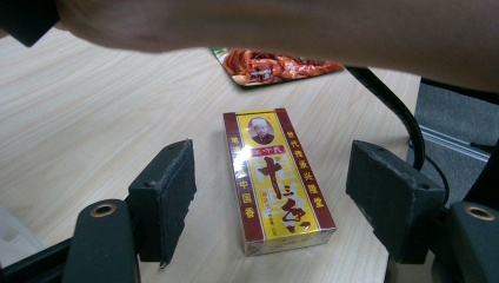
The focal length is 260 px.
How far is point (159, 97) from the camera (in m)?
0.28
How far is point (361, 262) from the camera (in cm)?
17.2
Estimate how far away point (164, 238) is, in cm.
7.1
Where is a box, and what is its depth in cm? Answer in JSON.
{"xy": [286, 218], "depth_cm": 16.3}
